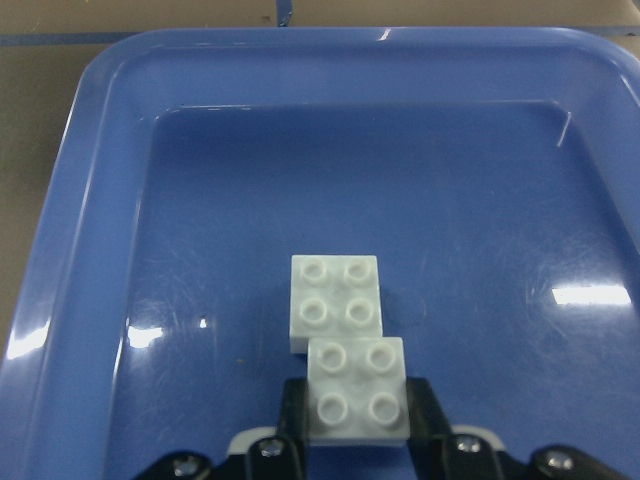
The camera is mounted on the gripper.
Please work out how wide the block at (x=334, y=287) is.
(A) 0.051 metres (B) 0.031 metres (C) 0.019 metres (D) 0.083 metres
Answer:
(B)
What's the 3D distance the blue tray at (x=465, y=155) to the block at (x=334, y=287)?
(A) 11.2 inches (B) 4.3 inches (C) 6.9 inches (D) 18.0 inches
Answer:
(B)
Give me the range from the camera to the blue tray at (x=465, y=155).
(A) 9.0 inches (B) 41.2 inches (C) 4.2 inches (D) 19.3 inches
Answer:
(A)
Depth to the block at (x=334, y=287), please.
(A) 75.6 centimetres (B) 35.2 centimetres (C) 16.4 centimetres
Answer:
(C)
